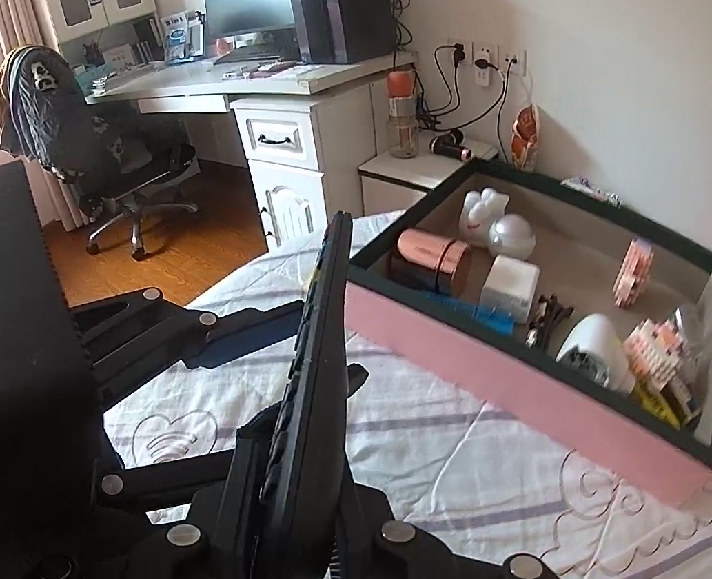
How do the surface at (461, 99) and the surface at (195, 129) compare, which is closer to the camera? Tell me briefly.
The surface at (461, 99) is closest.
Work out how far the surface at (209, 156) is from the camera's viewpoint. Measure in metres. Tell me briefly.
It's roughly 2.30 meters from the lens.
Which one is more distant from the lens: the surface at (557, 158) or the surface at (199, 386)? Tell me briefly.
I'd go with the surface at (557, 158).
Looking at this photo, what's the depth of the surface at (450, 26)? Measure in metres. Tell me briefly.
Its depth is about 1.15 meters.
